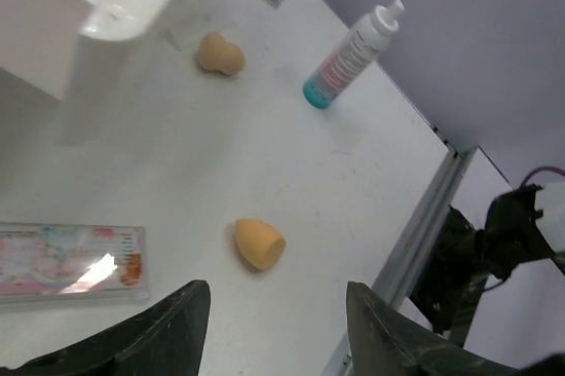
A caption banner slides in from one edge of the photo. From which edge, bottom or top, must it come to cover the white-and-blue bottle at [372, 33] before the tan egg-shaped sponge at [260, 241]?
[A] top [B] bottom
[A]
Were the wrist camera rolled upside down about its lens axis, would the white-and-blue bottle at [372, 33] show up to the right or left of the tan egg-shaped sponge?
[A] left [B] right
[A]
To drop the white-and-blue bottle at [372, 33] out of the shot soonest, which way should the camera pan, left or right?
[A] left [B] right
[A]
With y measured upward from the image's bottom edge, which of the tan egg-shaped sponge or the white-and-blue bottle at [372, 33] comes first when sorting by y descending?
[A] the tan egg-shaped sponge [B] the white-and-blue bottle
[B]
